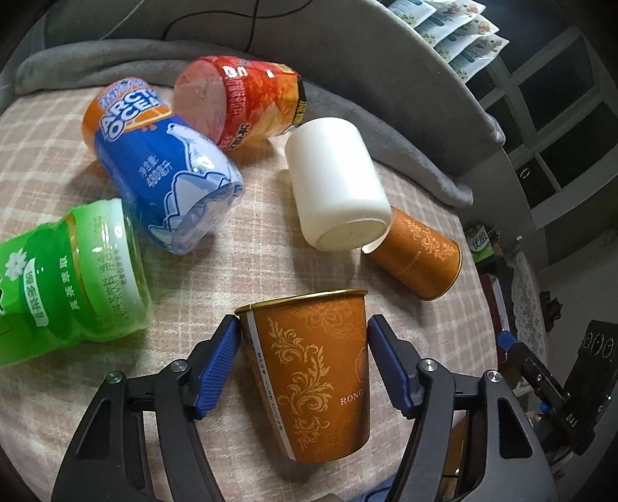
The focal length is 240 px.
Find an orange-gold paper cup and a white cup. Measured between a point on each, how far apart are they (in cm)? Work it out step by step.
Orange-gold paper cup: at (308, 344), depth ~ 9.2 cm
White cup: at (342, 204), depth ~ 14.8 cm
Offset in the image plane ~ 7.2 cm
Depth offset = 14.8 - 9.2 = 5.6 cm
Total distance = sqrt(offset in the image plane**2 + depth offset**2) = sqrt(7.2**2 + 5.6**2) = 9.1 cm
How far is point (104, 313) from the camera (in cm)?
6.4
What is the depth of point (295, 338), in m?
0.092
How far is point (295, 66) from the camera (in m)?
0.227
